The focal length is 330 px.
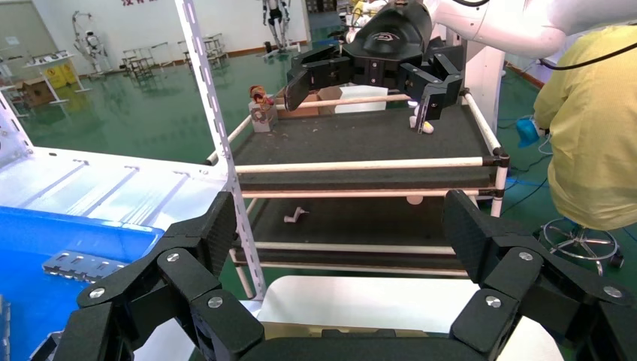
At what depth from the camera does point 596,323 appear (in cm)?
8.7

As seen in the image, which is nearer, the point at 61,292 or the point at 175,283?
the point at 175,283

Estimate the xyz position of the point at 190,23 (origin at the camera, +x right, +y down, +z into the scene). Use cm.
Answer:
(-21.2, -26.4, 53.4)

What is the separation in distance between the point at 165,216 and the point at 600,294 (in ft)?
2.092

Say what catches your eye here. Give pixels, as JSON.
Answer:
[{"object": "padded rack", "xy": [361, 135]}]

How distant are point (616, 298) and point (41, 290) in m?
0.575

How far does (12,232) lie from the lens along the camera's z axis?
477 mm

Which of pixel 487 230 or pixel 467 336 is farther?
pixel 487 230

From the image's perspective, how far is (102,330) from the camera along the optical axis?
3.10 inches

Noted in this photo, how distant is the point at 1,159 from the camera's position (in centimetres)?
70.0

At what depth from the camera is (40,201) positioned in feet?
2.059

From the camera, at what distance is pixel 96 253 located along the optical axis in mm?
477

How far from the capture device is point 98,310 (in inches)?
3.35

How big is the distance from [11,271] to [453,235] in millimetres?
588

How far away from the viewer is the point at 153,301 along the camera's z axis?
0.100m

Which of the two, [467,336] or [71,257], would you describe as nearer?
[467,336]

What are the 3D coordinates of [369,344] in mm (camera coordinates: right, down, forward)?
(11, 34, 70)

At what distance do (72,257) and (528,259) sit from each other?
56.2cm
